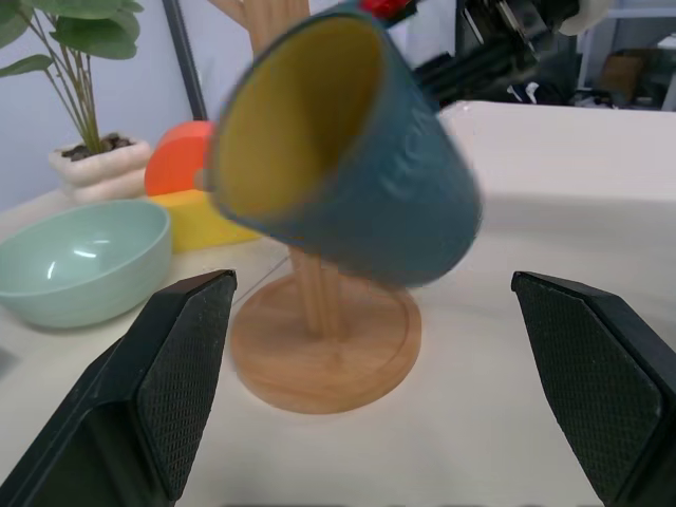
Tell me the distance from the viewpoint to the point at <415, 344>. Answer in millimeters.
About 268 millimeters.
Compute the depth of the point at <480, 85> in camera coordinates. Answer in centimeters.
Close to 19.1 centimeters.
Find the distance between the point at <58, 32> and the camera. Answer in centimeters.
Approximately 41.2 centimeters.
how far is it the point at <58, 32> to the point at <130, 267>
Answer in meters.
Somewhere around 0.284 meters.
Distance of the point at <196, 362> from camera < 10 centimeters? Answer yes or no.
yes
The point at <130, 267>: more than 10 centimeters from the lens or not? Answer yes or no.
yes
